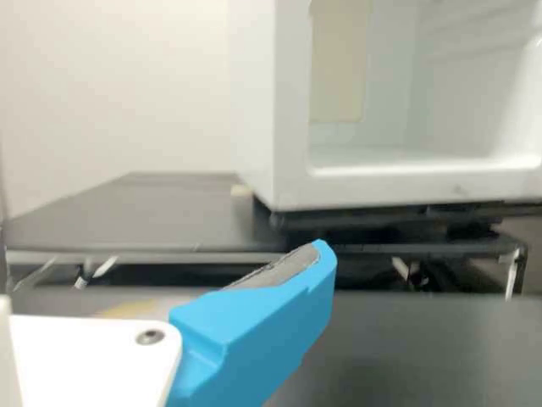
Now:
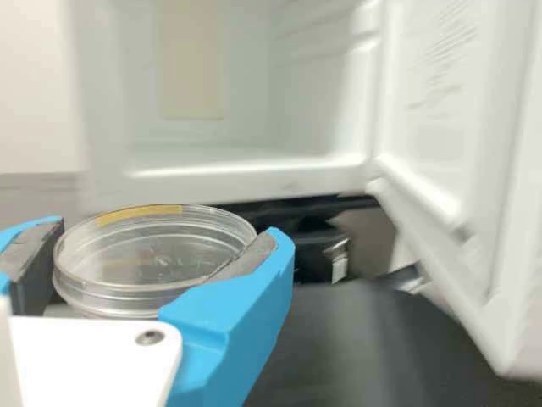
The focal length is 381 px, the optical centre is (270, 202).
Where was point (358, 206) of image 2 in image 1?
[531, 214]
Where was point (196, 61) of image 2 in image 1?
[342, 65]
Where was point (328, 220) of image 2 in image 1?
[494, 228]
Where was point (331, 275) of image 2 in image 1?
[505, 288]
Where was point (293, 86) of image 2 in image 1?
[444, 86]
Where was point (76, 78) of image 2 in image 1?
[272, 84]
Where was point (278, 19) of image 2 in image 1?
[427, 17]
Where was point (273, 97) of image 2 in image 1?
[417, 98]
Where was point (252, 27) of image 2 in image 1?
[399, 28]
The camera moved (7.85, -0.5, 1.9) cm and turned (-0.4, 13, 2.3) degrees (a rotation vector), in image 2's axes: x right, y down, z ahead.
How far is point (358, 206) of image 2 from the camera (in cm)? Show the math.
Match in image 1: (531, 214)
Lens distortion: small
Corrected for the turn = (531, 214) rotated by (0.4, -13, -2.3) degrees = (420, 202)
Shift in x = 420 - 358 = 62 px
Pixels from centre = 420 - 270 = 150 px
Depth = (focal length * move right - pixels from centre * move ahead) / shift = (381 * 7.85 - 150 * 1.9) / 62 = (2990.85 - 285) / 62 = 2705.85 / 62 = 43.6 cm
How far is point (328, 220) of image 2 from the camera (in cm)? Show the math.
Match in image 1: (494, 228)
Lens distortion: small
Corrected for the turn = (494, 228) rotated by (0.4, -13, -2.3) degrees = (390, 216)
Shift in x = 390 - 328 = 62 px
Pixels from centre = 390 - 270 = 120 px
Depth = (focal length * move right - pixels from centre * move ahead) / shift = (381 * 7.85 - 120 * 1.9) / 62 = (2990.85 - 228) / 62 = 2762.85 / 62 = 44.6 cm
